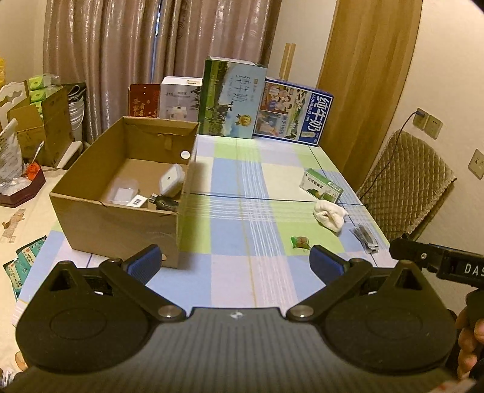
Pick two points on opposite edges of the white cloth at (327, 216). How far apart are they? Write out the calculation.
Physical size ≈ 5.9 cm
Edges: (323, 226), (334, 203)
Size in the image = √((334 - 323)² + (226 - 203)²) = 25 px
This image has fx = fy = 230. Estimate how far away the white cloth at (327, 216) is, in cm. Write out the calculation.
Depth = focal length · physical size / size in the image = 230 · 5.9 / 25 = 54.3 cm
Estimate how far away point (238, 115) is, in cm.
76.3
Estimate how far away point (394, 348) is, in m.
0.036
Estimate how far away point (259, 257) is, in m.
0.415
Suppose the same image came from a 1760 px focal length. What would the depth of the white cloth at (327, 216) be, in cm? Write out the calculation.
Depth = focal length · physical size / size in the image = 1760 · 5.9 / 25 = 415.4 cm
